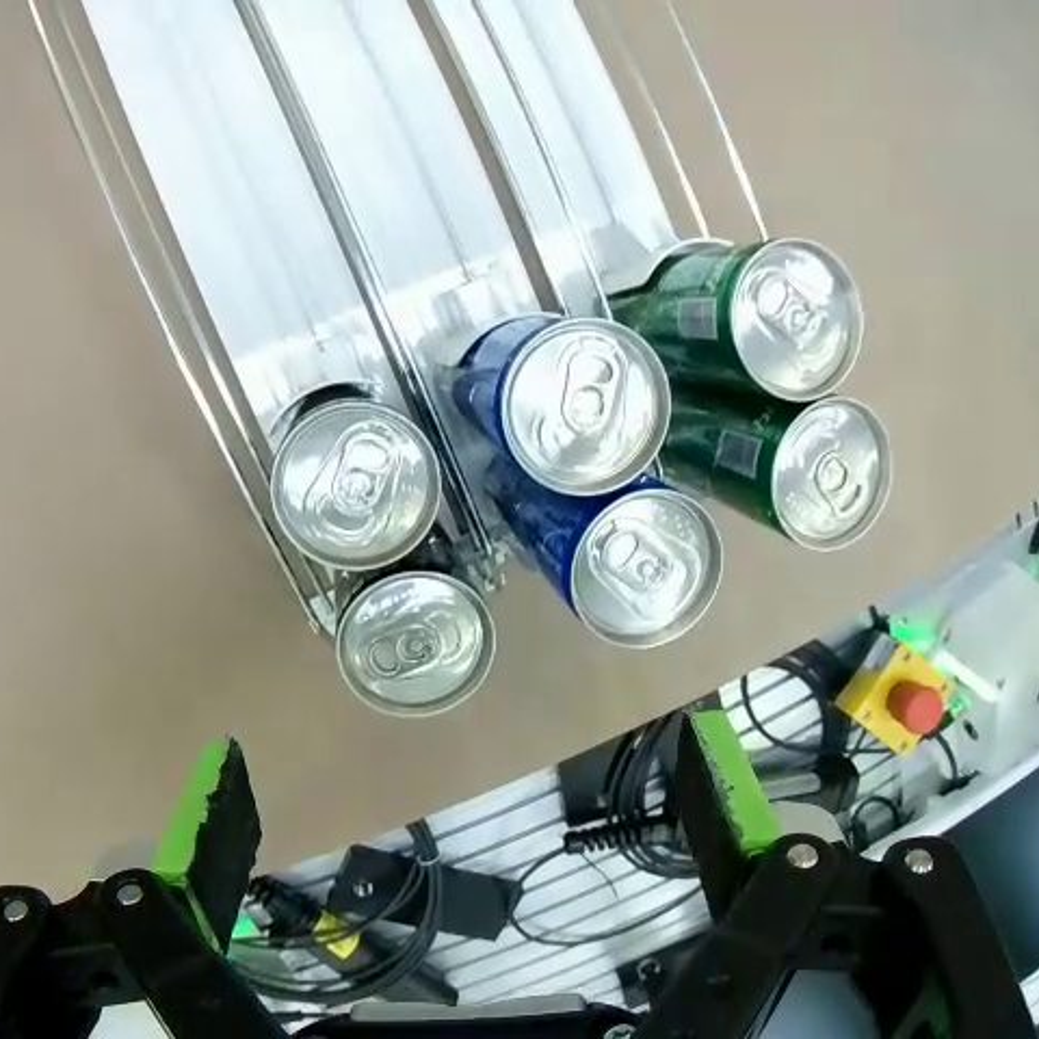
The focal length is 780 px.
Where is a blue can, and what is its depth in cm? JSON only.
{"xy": [633, 553], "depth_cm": 23.0}
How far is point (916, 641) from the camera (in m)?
0.576
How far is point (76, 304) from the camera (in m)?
0.328
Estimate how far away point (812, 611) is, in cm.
40.5
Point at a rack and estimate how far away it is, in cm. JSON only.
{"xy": [349, 185], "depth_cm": 32.3}
